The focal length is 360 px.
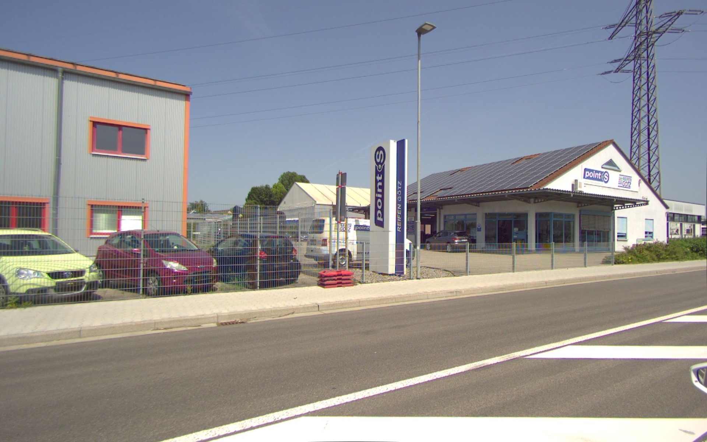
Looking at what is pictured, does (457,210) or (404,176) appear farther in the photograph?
(457,210)

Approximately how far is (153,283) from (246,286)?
2.20 metres

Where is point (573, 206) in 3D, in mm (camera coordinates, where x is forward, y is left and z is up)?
(26876, -16117, 1251)

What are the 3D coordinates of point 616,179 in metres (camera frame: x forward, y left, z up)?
(30.18, -21.67, 3.51)

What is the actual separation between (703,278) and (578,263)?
15.2 feet

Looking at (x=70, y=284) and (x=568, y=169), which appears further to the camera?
(x=568, y=169)

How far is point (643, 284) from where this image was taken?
10.8m

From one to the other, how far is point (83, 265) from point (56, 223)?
780 cm

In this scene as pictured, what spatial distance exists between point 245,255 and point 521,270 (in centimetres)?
978

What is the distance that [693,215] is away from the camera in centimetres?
7215

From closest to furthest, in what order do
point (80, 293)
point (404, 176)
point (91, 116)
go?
point (80, 293) < point (404, 176) < point (91, 116)

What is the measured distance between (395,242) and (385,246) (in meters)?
0.36

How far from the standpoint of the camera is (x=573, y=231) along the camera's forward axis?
26.8m

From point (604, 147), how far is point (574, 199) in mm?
6299

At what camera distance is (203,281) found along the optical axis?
8798 mm

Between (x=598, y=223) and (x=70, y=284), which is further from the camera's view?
(x=598, y=223)

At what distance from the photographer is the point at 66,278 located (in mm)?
7334

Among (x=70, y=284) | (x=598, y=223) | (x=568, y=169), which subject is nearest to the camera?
(x=70, y=284)

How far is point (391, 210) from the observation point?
41.1 ft

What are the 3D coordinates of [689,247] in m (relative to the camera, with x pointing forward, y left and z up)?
(24.59, -22.63, -1.55)

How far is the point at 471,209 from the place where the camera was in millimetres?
28371

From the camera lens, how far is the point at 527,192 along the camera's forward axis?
23.3 metres

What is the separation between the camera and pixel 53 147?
44.0ft
